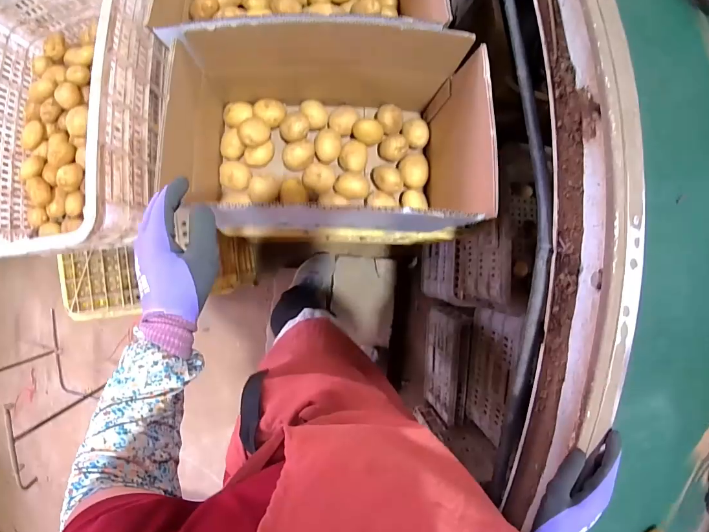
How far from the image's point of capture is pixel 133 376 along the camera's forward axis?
0.930ft

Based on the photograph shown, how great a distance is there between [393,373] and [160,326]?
3.732 ft

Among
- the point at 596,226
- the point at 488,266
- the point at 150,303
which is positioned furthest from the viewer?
the point at 488,266

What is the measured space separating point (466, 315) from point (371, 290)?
0.307 meters

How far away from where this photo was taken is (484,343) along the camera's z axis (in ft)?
3.309

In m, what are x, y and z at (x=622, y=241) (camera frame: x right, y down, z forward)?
(0.271, -0.031, 0.333)

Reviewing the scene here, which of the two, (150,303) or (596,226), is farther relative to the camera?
(596,226)

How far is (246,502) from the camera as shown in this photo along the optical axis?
206 millimetres

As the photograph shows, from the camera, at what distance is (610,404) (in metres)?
0.345

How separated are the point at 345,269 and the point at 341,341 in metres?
0.603

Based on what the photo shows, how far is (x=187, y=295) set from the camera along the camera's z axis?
319 millimetres

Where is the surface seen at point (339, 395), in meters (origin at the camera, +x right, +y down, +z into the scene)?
(-0.015, 0.145, 0.429)

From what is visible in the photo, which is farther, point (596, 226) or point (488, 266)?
point (488, 266)

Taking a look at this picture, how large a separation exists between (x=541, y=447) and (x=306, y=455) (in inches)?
15.06

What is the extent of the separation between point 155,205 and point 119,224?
0.843 ft

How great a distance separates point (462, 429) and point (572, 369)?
69.9cm

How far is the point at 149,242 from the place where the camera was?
0.320 m

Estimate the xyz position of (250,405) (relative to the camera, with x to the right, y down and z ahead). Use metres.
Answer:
(-0.132, 0.180, 0.479)

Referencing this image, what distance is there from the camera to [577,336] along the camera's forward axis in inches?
17.60

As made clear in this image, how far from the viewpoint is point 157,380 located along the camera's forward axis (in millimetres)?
289

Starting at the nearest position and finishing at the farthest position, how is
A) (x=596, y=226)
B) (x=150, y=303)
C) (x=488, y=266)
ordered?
(x=150, y=303) < (x=596, y=226) < (x=488, y=266)

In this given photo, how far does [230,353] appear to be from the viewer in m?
1.287
